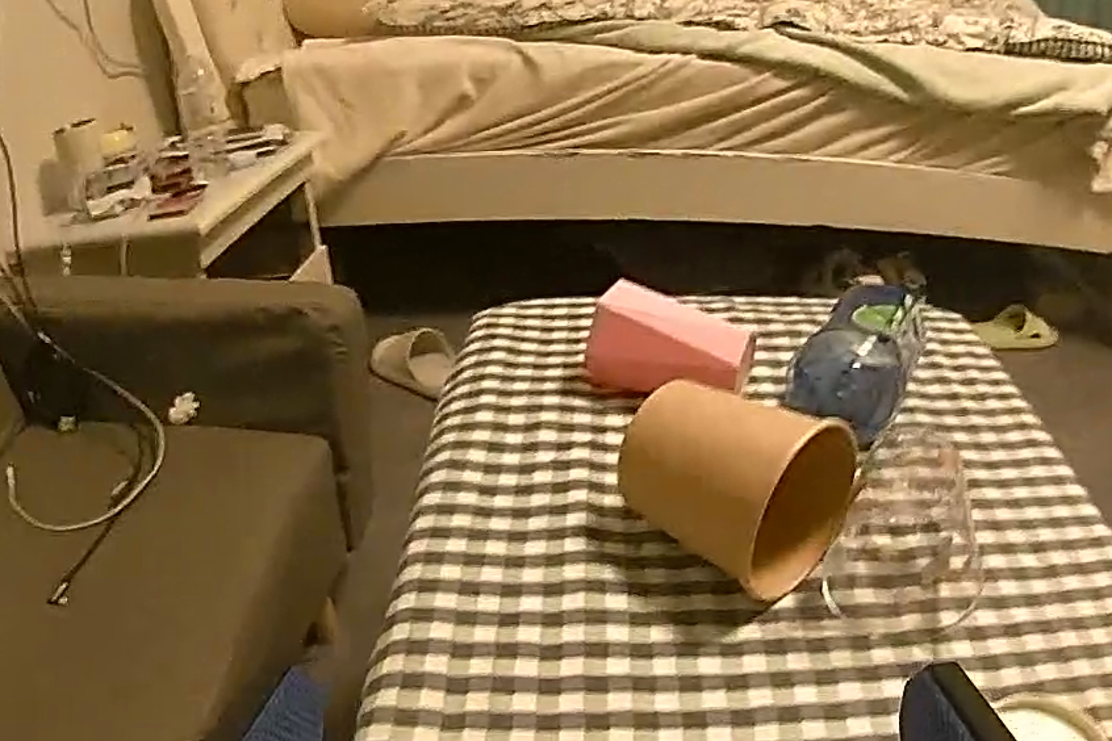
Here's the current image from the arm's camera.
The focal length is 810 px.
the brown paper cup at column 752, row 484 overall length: 118 millimeters
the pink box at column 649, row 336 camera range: 495 millimeters
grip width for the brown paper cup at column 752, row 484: 76 millimeters
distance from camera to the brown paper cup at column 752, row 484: 343 millimeters
